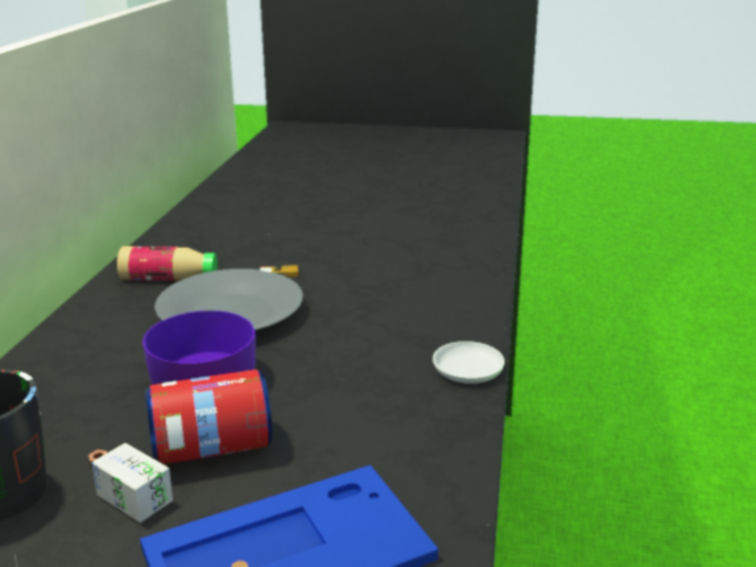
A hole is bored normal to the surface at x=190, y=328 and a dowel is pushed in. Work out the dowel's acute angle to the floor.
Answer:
3 deg
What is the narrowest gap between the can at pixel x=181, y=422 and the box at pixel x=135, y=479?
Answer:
10 mm
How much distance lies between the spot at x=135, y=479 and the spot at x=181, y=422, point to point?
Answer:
66 mm
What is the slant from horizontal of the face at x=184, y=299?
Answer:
27 deg
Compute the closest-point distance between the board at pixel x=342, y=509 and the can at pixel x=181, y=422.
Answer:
64 mm
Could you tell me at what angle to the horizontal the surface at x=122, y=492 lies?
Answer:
90 deg
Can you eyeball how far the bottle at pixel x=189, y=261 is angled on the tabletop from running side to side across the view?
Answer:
3 deg
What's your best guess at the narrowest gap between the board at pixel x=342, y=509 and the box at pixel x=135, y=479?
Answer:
31 mm
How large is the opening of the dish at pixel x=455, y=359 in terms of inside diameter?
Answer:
75 mm
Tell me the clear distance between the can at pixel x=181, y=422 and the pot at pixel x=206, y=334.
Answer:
29 mm
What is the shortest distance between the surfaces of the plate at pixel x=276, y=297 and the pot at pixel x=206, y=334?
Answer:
11 mm
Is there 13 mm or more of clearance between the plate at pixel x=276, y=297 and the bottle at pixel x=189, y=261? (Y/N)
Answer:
N
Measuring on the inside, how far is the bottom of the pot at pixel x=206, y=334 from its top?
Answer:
52 mm
